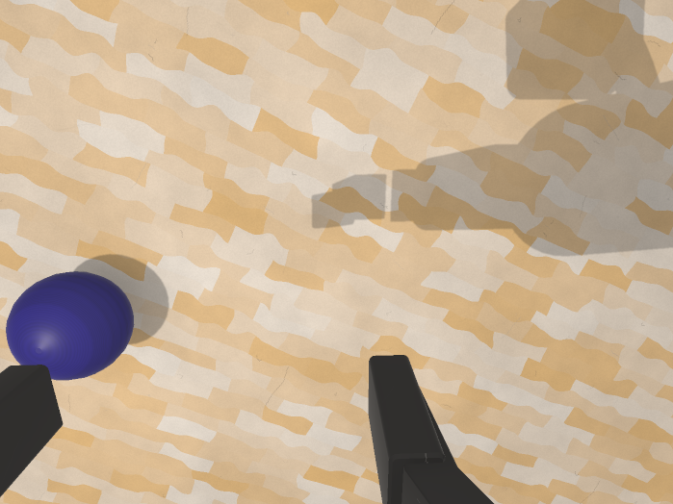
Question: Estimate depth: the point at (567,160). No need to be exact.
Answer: about 231 mm

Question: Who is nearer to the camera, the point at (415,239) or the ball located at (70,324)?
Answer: the ball located at (70,324)

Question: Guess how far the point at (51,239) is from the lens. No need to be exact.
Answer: about 230 mm

